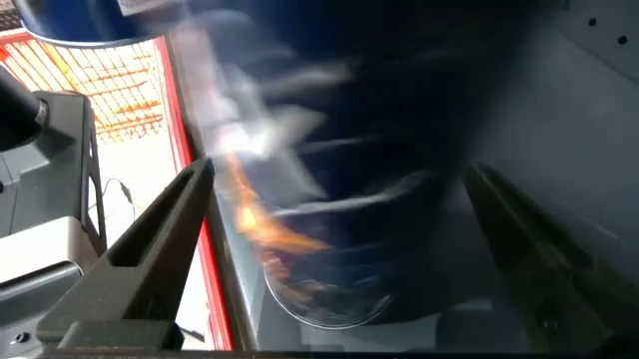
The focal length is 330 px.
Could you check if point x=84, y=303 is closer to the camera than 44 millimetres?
Nope

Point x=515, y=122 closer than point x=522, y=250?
Nope

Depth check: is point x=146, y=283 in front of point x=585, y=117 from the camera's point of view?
Yep

